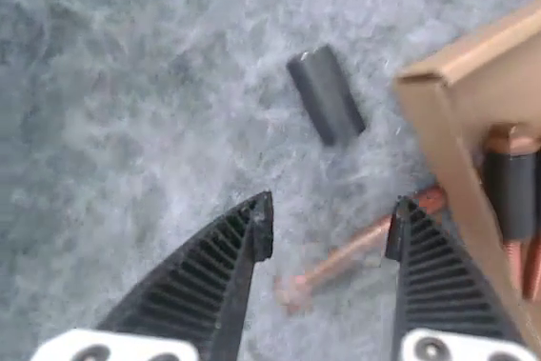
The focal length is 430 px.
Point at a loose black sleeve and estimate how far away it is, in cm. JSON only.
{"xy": [326, 95], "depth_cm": 15.5}
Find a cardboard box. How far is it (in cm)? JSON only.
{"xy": [476, 63], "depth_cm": 13.5}
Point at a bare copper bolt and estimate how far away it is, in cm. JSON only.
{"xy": [357, 253], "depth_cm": 17.9}
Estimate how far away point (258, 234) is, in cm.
11.2
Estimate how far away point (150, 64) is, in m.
0.157
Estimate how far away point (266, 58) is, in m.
0.163
